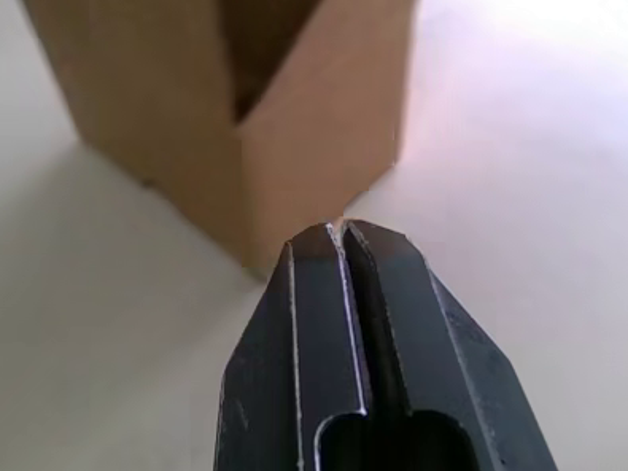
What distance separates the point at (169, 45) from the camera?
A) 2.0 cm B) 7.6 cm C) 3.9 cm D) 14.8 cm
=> D
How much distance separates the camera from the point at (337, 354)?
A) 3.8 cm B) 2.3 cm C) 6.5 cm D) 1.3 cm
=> C
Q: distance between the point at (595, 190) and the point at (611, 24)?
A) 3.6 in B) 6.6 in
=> A
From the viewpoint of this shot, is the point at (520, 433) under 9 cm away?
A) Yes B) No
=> A
